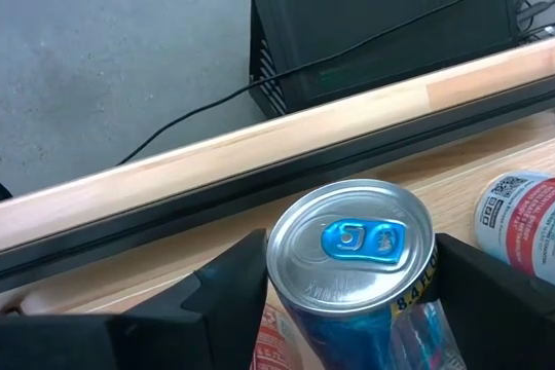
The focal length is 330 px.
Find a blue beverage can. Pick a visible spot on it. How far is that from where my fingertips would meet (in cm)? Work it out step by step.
Where the fingertips would meet: at (351, 246), depth ≈ 11.0 cm
Blue beverage can: at (353, 250), depth ≈ 9.2 cm
Ahead = object depth - fingertip depth = 9.2 - 11.0 = -1.8 cm
Right of the fingertips ≈ -0.1 cm
Down from the fingertips ≈ -0.2 cm
Total distance = √(ahead² + right² + down²) = √((-1.8)² + (-0.1)² + (-0.2)²) = 1.8 cm
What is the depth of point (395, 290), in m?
0.083
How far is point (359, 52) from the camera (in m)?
0.543
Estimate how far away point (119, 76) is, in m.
0.897
